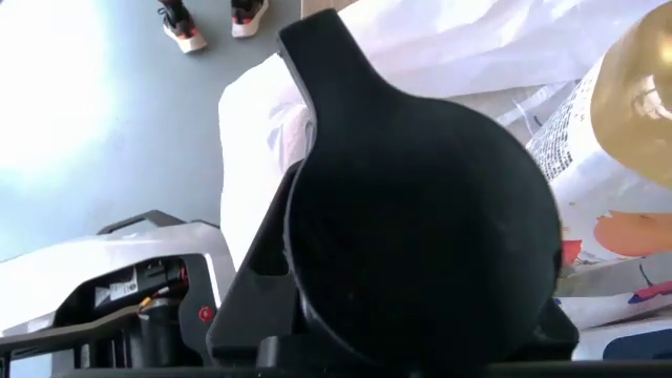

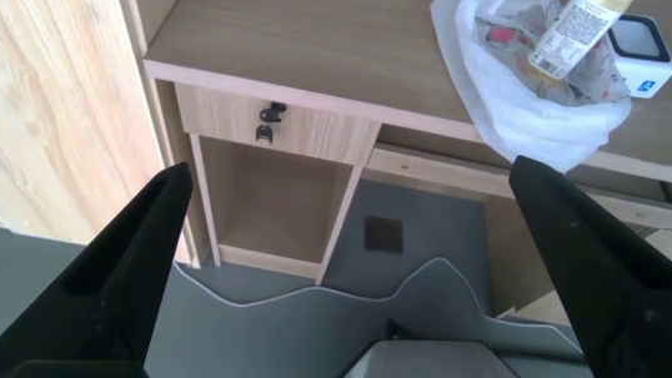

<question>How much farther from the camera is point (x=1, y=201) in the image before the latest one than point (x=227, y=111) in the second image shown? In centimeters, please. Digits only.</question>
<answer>48.5</answer>
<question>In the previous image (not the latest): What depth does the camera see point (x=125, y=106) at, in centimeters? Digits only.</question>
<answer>122.4</answer>
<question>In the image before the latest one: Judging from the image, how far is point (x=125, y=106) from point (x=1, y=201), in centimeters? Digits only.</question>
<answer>47.3</answer>
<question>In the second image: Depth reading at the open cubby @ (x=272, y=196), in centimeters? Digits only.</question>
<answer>110.5</answer>
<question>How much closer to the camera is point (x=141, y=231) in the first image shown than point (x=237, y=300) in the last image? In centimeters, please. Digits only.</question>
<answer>26.4</answer>
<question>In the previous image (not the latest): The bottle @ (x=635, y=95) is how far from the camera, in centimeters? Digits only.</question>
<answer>10.9</answer>
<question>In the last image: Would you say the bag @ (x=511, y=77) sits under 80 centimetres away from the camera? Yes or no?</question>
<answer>Yes.</answer>
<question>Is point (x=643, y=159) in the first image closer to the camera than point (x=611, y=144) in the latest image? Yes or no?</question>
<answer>Yes.</answer>
